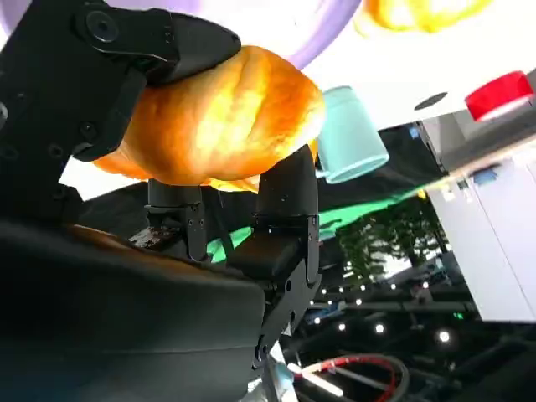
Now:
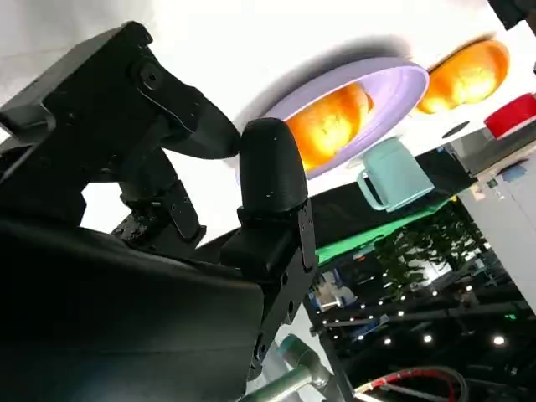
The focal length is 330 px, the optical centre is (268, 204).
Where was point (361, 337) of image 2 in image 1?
[317, 321]
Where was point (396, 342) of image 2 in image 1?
[350, 329]
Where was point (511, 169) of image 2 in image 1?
[483, 173]
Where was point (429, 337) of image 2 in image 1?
[381, 327]
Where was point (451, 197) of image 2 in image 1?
[418, 189]
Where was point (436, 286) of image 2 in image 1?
[395, 280]
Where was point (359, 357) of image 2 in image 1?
[313, 339]
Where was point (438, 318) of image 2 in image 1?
[392, 310]
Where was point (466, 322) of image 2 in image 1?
[418, 317]
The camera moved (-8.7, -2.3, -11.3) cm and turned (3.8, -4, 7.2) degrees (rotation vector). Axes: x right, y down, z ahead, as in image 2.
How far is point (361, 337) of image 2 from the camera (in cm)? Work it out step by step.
In image 1: (317, 321)
Lens distortion: small
Corrected for the turn = (317, 321) rotated by (-3.8, 4, -7.2) degrees = (359, 339)
Disparity in x = 359 − 361 = -2 px, too small to triangulate
Depth by eye ≈ 509.1 cm
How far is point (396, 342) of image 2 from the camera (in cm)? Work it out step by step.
In image 1: (350, 329)
Lens distortion: small
Corrected for the turn = (350, 329) rotated by (-3.8, 4, -7.2) degrees = (395, 344)
Disparity in y = 344 − 342 = 2 px, too small to triangulate
Depth by eye ≈ 472.7 cm
